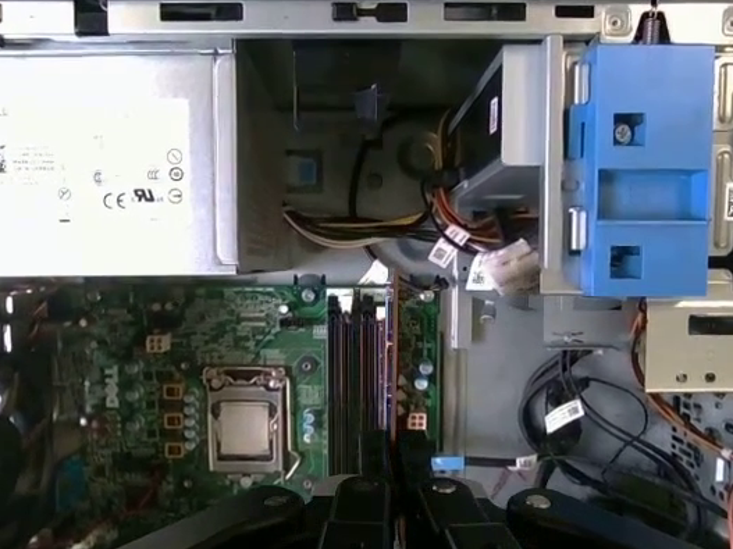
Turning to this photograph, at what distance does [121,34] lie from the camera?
0.594 ft

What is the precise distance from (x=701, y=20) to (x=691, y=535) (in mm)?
257

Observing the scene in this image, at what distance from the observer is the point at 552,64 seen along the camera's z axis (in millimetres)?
187

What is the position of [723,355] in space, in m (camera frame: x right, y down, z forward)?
(0.125, 0.028, 0.193)

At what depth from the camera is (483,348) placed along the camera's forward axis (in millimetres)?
355

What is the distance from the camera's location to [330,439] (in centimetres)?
33.2

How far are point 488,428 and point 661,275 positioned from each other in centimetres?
20.1

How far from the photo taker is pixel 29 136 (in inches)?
7.46

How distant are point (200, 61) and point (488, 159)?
0.110 meters

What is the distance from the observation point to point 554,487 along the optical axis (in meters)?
0.326

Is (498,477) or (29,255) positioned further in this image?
(498,477)

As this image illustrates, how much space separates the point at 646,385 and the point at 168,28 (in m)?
0.202

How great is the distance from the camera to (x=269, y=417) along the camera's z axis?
0.332 m

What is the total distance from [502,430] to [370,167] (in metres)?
0.189

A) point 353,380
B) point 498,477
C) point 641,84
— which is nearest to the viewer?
point 641,84

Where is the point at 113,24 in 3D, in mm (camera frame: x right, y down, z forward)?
(-83, -82, 180)

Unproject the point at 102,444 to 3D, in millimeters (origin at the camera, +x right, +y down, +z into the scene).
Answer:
(-166, 107, 334)

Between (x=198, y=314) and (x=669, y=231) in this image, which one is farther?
(x=198, y=314)

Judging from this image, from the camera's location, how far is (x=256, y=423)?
331mm

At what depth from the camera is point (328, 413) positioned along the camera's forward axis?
0.332 metres

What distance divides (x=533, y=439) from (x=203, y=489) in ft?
0.693

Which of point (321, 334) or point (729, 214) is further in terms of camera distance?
point (321, 334)

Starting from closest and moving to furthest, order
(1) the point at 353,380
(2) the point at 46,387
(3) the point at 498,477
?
(2) the point at 46,387
(1) the point at 353,380
(3) the point at 498,477
